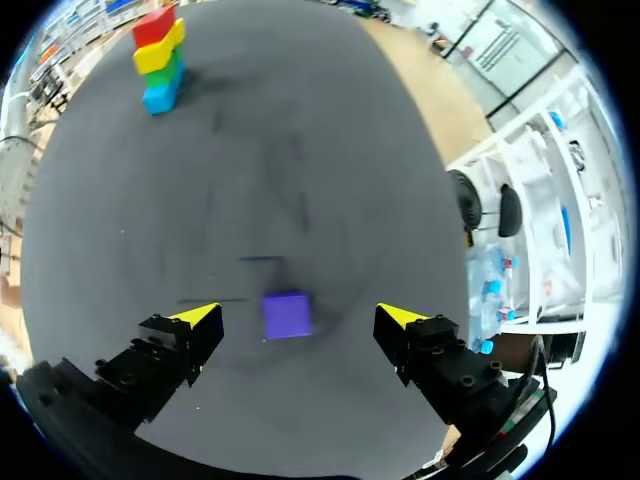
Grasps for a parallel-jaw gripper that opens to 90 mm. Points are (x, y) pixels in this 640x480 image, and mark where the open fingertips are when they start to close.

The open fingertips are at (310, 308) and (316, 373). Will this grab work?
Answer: No

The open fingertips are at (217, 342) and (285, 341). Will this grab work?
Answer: No

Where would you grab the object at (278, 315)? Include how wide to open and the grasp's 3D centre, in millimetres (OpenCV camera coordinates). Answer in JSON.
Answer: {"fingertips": [[249, 313], [317, 309]], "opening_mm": 54, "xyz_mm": [-17, 62, 157]}

